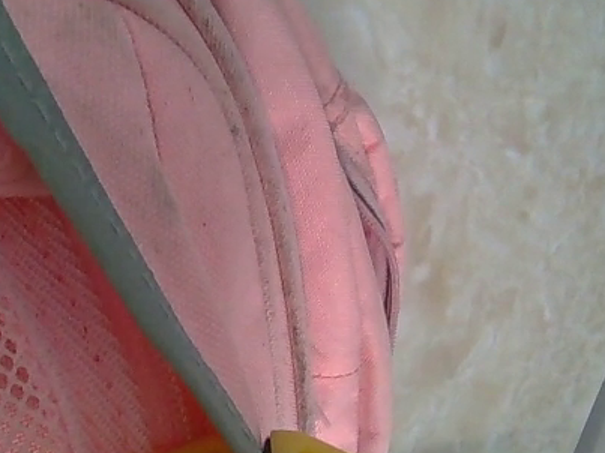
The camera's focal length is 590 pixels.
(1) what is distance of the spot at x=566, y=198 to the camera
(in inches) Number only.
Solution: 16.6
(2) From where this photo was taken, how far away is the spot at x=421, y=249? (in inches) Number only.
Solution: 12.7
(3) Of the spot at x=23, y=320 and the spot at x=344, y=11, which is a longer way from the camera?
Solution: spot at x=344, y=11
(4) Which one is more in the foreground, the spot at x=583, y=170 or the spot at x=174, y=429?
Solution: spot at x=174, y=429
